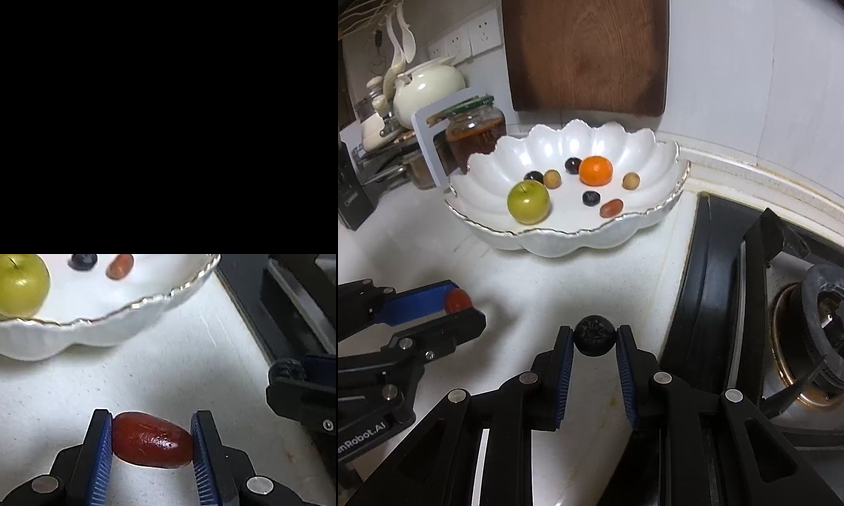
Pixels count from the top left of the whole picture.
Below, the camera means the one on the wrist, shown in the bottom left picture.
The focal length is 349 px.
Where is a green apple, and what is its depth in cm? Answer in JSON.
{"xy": [16, 282], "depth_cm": 21.1}
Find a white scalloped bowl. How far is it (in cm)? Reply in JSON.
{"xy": [156, 298], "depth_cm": 17.3}
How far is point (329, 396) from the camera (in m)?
0.124
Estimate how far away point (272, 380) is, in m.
0.156
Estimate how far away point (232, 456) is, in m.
0.093
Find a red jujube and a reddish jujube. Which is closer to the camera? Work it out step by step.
Red jujube: at (151, 446), depth ≈ 11.2 cm
Reddish jujube: at (120, 265), depth ≈ 28.0 cm
Compare the depths: 11.2 < 28.0
Answer: red jujube
